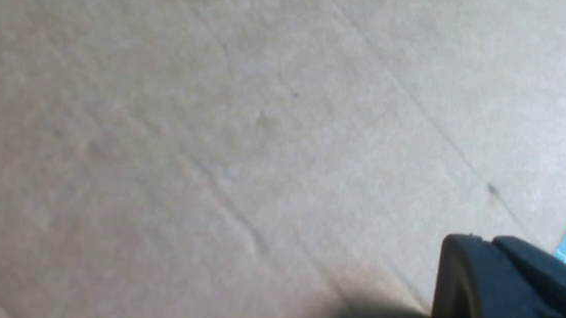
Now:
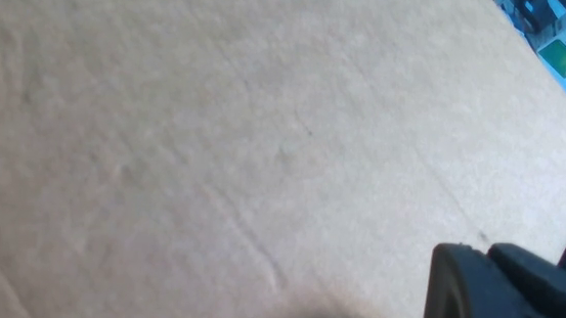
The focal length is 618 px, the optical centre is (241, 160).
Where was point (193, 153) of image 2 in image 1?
[167, 123]
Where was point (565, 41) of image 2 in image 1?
out of view
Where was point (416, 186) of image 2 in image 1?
[415, 141]
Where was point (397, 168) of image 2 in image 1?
[394, 123]
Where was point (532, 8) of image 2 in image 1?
out of view
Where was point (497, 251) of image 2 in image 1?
on the gripper
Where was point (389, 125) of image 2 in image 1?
[386, 78]
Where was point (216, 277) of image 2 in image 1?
[190, 248]
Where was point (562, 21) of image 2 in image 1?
out of view
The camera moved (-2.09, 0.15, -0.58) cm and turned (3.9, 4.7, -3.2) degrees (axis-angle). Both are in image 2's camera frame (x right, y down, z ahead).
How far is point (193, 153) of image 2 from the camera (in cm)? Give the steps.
Match in image 1: (167, 123)
Lens distortion: small
Without the rotation = (167, 123) rotated by (-3.9, -4.7, 3.2) degrees = (116, 159)
Disparity in x = 116 - 193 = -77 px
Pixels from centre = 116 - 241 = -125 px
Depth = (focal length × move right - pixels from centre × move ahead) / disparity = (618 × (-2.09) - (-125) × (-0.58)) / (-77) = (-1291.62 - 72.5) / (-77) = -1364.12 / (-77) = 17.7 cm
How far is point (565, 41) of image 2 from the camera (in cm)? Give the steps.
Match in image 1: out of view, so can't triangulate
Estimated depth ≈ 161.2 cm
